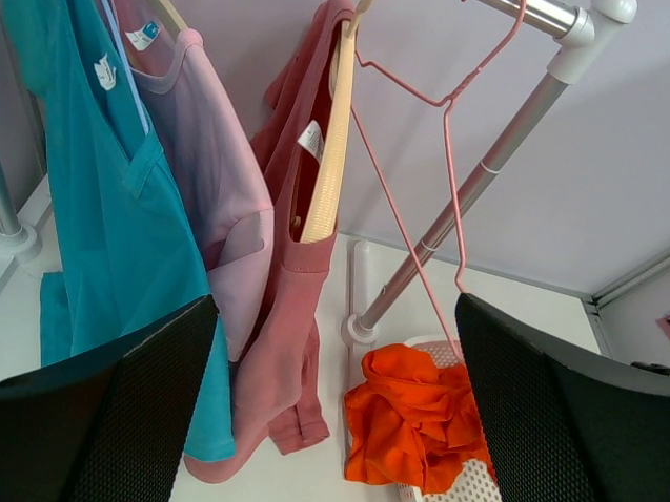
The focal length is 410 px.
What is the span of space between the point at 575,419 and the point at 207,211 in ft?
0.869

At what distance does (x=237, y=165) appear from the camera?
0.263 m

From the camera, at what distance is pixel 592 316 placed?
954 mm

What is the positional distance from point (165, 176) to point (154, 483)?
8.28 inches

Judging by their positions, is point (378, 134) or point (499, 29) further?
point (378, 134)

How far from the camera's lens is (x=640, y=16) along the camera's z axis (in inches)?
19.86

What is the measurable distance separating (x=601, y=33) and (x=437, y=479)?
531 millimetres

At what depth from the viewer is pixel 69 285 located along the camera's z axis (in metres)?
0.513

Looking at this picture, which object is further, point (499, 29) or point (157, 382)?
point (499, 29)

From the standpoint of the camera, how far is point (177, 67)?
0.956 ft

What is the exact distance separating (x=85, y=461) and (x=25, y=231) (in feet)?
1.993

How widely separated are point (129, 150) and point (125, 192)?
0.034m

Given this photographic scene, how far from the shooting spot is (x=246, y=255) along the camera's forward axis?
0.272 m

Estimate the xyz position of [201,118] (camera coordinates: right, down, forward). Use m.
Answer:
(-0.091, -0.091, 0.281)

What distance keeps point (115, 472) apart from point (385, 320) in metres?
0.648

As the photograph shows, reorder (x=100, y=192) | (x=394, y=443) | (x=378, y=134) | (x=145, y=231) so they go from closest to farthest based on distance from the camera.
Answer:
(x=145, y=231), (x=100, y=192), (x=394, y=443), (x=378, y=134)

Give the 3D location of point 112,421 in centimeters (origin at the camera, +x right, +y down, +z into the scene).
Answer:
(-4.5, 3.4, 8.2)

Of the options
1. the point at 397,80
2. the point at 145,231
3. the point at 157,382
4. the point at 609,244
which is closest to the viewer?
the point at 157,382

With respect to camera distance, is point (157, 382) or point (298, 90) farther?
point (298, 90)

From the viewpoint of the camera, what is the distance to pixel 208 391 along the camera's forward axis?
31.9 cm

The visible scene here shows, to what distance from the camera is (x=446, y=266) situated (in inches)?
33.57

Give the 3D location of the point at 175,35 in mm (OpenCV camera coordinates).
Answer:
(-114, -154, 292)

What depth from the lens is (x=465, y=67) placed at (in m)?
0.559
